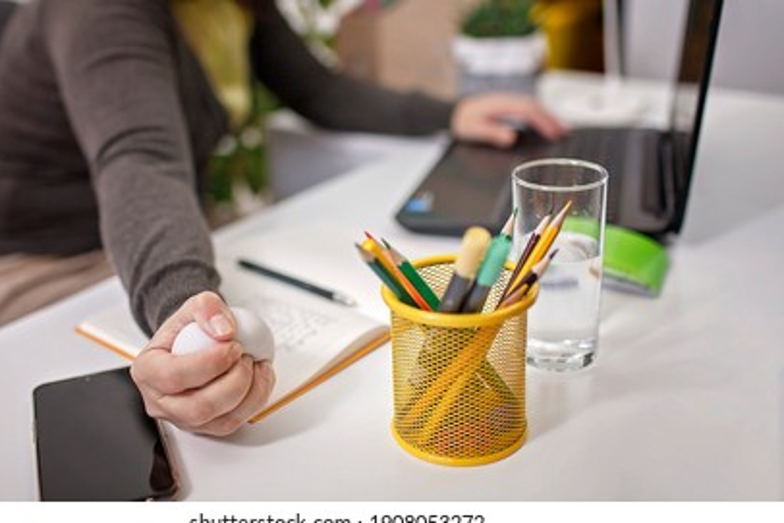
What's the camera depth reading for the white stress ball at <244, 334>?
Approximately 787 mm.
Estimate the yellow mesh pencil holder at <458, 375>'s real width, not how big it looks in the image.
Approximately 73 mm.
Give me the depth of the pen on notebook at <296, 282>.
Approximately 975 mm.
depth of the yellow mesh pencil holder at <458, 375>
Approximately 757 mm.
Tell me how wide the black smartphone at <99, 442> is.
Approximately 80 mm.
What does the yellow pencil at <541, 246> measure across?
Approximately 6 mm.
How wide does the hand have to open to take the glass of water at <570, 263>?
Approximately 54 mm.
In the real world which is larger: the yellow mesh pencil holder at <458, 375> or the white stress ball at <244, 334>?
The yellow mesh pencil holder.
